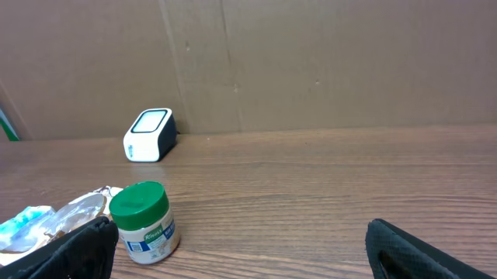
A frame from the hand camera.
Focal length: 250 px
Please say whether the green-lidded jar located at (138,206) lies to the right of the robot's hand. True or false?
False.

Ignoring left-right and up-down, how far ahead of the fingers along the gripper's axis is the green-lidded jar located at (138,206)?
I'd say 158 millimeters.

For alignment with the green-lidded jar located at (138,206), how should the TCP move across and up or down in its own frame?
Move the gripper 125 millimeters to the left and 121 millimeters down.

